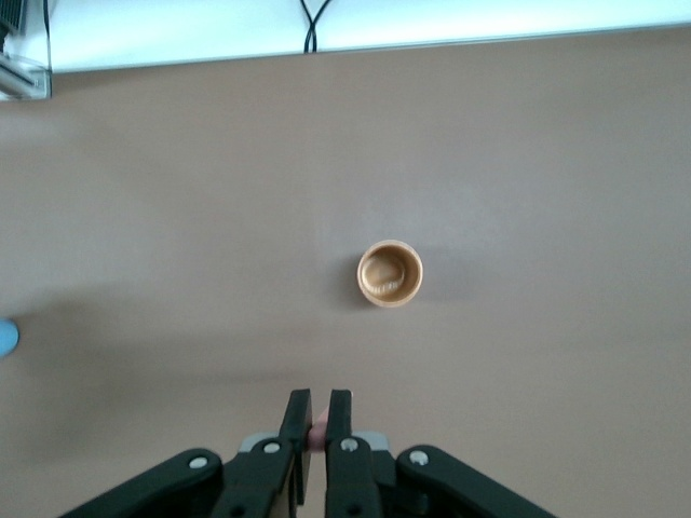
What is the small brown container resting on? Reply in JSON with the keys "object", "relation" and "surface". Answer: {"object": "brown container", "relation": "on", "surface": "table"}
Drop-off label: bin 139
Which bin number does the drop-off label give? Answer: The drop-off label gives bin 139.
Say the depth of the point at (52,480). Answer: around 64.4 centimeters
What distance separates the point at (601,17) from the orange-brown cup at (390,273)? Answer: around 51.8 centimeters
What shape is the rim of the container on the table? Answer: Round, like a circle
Estimate the distance from the camera to the orange-brown cup at (390,273). Answer: around 61.9 centimeters
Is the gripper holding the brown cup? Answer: No, it isn't
